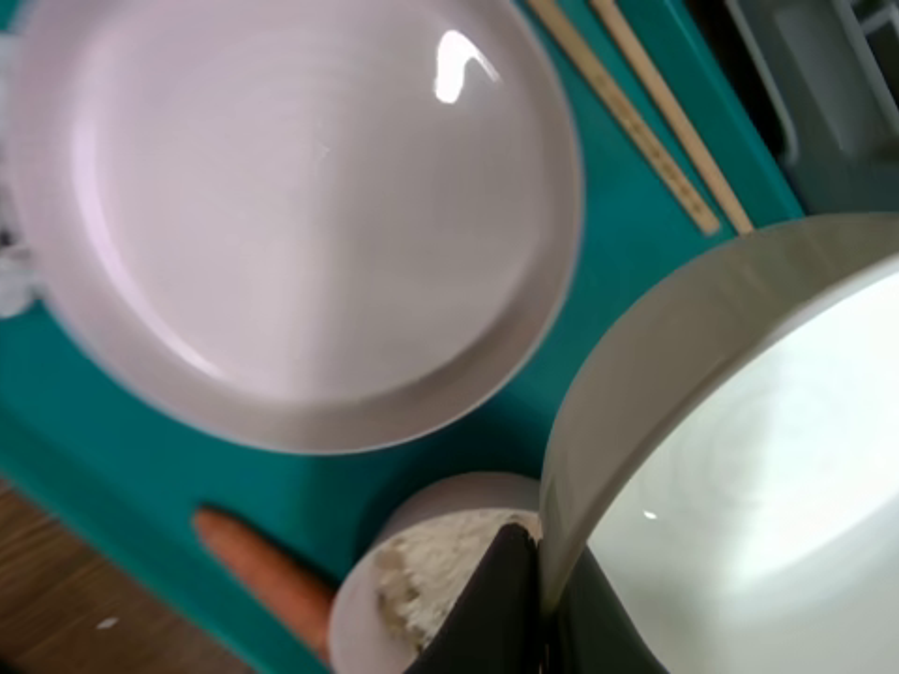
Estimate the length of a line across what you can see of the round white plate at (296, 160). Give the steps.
True size ≈ 18.4 cm
Edge pixels: (23, 226), (579, 226)
Apparent size = 579 − 23 = 556 px
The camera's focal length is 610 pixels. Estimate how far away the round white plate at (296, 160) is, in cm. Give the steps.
Depth = focal length × true size ÷ apparent size = 610 × 18.4 ÷ 556 = 20.2 cm
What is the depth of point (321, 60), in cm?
20.3
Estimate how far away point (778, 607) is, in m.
0.134
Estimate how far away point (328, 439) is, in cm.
23.6
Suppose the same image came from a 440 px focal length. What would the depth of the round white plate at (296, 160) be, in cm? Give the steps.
Depth = focal length × true size ÷ apparent size = 440 × 18.4 ÷ 556 = 14.6 cm
